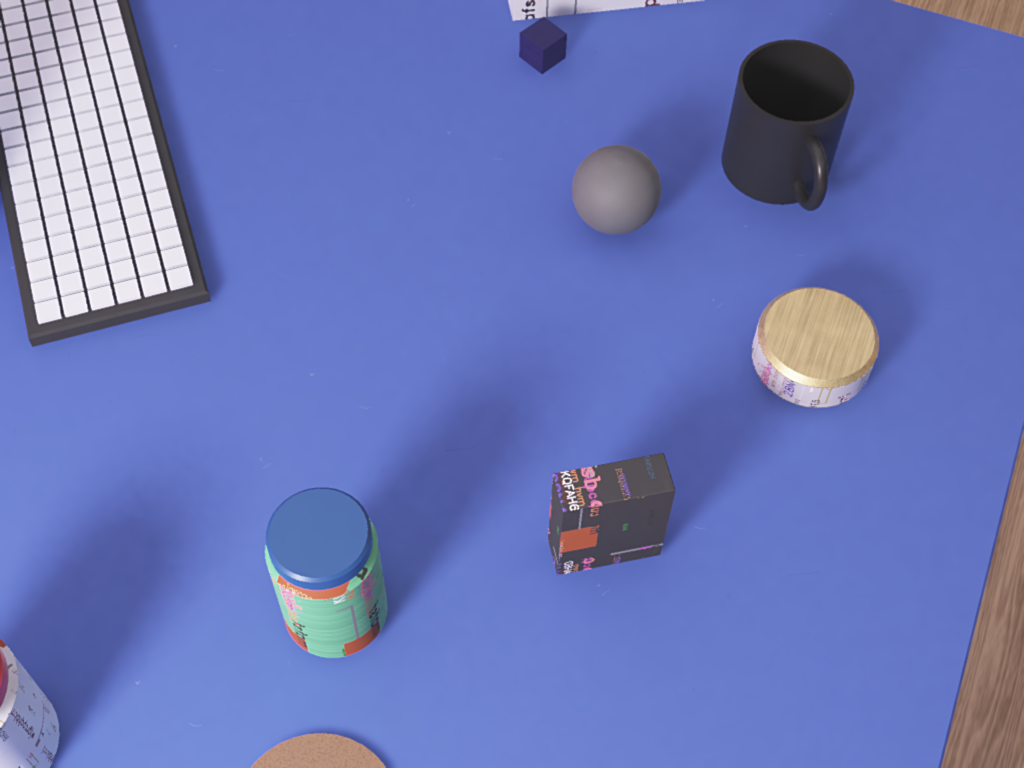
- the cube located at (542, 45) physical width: 3.9 cm.
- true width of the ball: 6.4 cm.
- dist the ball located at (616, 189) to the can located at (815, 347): 18.2 cm.
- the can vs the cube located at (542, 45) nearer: The can.
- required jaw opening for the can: 8.4 cm.
